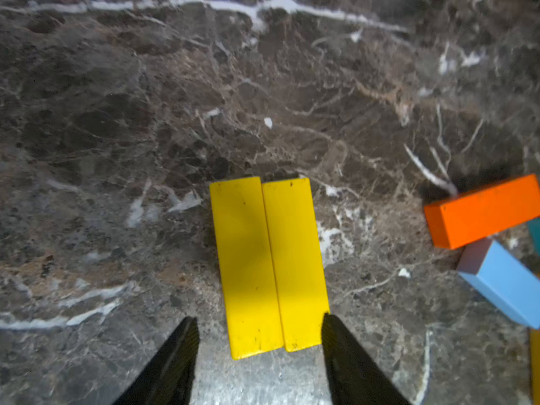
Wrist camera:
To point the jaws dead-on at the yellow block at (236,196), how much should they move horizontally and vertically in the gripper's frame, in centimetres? left by 1 cm, then up by 3 cm
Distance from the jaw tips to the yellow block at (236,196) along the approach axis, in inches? 2 in
